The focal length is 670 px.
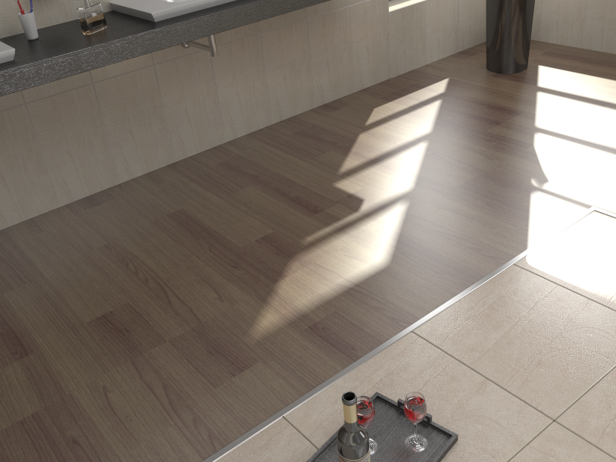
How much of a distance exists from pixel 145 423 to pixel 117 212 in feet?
4.26

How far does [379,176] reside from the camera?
2.98 m

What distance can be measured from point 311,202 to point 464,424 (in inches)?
51.5

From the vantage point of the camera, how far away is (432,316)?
6.98 ft

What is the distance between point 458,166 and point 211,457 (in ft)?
5.86

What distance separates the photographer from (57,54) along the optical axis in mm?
2312

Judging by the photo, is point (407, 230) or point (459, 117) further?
point (459, 117)

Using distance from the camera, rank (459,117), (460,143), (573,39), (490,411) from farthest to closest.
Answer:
1. (573,39)
2. (459,117)
3. (460,143)
4. (490,411)

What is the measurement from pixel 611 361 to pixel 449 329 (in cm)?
45

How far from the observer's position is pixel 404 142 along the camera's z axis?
3.27 metres

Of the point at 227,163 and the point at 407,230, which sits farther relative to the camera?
the point at 227,163

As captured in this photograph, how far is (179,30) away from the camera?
8.35 ft

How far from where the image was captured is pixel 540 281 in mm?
2234

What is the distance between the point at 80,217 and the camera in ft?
9.58

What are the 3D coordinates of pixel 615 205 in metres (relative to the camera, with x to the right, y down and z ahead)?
(1.17, -0.10, 2.59)

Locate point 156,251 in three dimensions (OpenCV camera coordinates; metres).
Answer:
(-0.59, 0.08, 2.62)

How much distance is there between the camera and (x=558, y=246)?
7.86 ft

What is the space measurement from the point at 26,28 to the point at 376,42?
2.06m

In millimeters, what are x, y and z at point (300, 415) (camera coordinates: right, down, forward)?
(-21, 498, 1829)

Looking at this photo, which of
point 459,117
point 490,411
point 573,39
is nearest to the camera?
point 490,411

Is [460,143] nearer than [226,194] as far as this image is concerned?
No

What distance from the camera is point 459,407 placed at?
180 centimetres

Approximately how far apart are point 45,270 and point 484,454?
1749 mm
